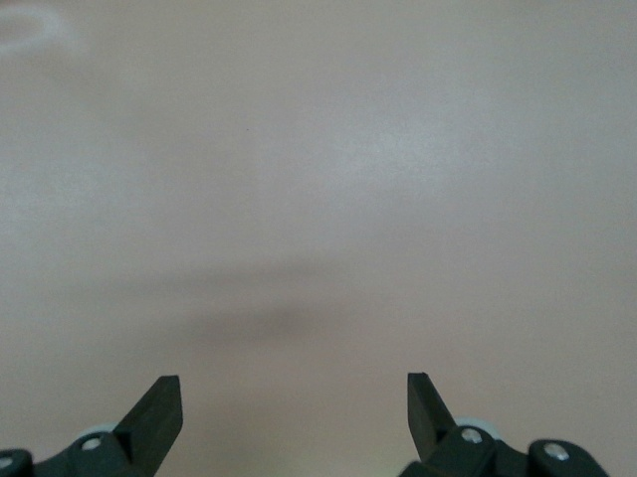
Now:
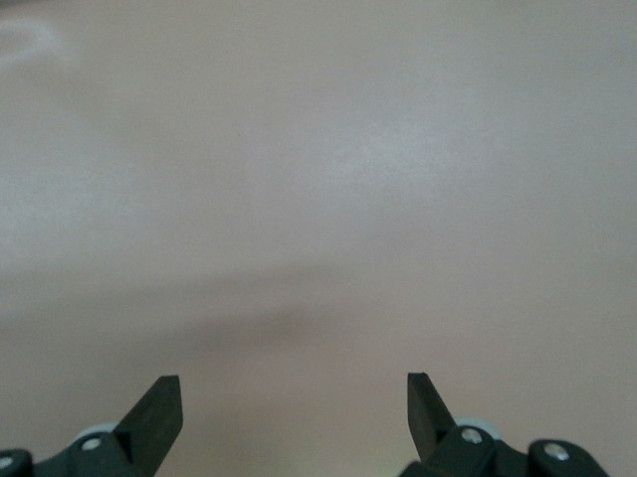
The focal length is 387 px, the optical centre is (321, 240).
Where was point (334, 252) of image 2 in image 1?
[341, 251]
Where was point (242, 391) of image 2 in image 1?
[244, 388]
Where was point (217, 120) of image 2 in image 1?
[225, 114]
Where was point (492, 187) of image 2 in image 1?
[502, 189]
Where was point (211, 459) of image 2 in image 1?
[211, 457]
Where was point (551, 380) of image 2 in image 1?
[557, 385]
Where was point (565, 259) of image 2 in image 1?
[574, 264]
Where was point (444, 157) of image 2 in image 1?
[455, 157]
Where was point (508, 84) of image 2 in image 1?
[521, 85]
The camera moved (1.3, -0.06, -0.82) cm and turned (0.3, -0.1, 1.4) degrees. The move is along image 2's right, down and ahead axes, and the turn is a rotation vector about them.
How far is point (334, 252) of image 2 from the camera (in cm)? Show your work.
Same point in image 1: (341, 251)
Lens distortion: small
Without the rotation = (341, 251) rotated by (-0.3, 0.1, -1.4) degrees = (342, 253)
Parallax in x = 342 - 334 = 8 px, too small to triangulate
Estimated depth ≈ 65.2 cm
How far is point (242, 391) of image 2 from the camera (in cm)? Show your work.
Same point in image 1: (244, 388)
Lens distortion: small
Without the rotation = (244, 388) rotated by (-0.3, 0.1, -1.4) degrees = (248, 392)
Parallax in x = 248 - 242 = 6 px, too small to triangulate
Estimated depth ≈ 68.2 cm
